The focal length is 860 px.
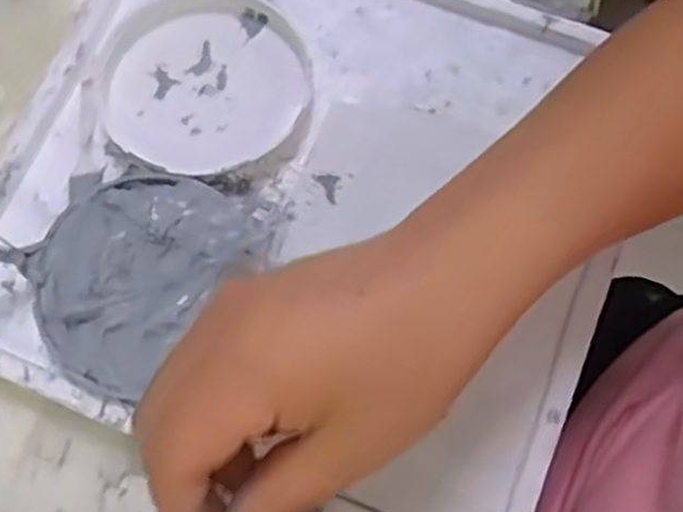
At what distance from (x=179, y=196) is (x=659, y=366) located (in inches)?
10.60

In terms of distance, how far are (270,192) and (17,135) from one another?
4.79 inches

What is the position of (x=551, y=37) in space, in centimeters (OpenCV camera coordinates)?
(10.0, -10.4, 41.2)

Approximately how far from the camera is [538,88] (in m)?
0.408

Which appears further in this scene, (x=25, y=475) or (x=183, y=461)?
(x=25, y=475)

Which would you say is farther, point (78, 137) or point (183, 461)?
point (78, 137)

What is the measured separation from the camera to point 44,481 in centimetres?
36.5

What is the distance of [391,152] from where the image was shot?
39.9 cm

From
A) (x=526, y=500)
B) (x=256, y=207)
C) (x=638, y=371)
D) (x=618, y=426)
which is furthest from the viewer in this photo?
(x=638, y=371)

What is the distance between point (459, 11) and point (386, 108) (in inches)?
2.48

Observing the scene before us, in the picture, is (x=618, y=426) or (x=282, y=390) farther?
(x=618, y=426)

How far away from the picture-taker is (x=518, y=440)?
35.6 cm

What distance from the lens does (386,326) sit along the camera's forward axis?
24.7 cm

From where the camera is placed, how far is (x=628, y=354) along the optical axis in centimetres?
49.7

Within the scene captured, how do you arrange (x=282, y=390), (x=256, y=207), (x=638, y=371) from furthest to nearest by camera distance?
(x=638, y=371)
(x=256, y=207)
(x=282, y=390)

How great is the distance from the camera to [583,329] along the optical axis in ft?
1.192

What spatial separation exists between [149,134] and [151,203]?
0.042m

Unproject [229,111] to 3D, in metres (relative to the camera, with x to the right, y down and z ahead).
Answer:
(-0.053, -0.068, 0.403)

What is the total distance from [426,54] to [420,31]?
0.48 inches

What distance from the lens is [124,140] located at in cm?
39.8

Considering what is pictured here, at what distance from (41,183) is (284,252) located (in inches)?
4.68

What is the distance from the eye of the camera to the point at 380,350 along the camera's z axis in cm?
24.4

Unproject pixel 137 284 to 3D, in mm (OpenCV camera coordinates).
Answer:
(-86, 12, 359)
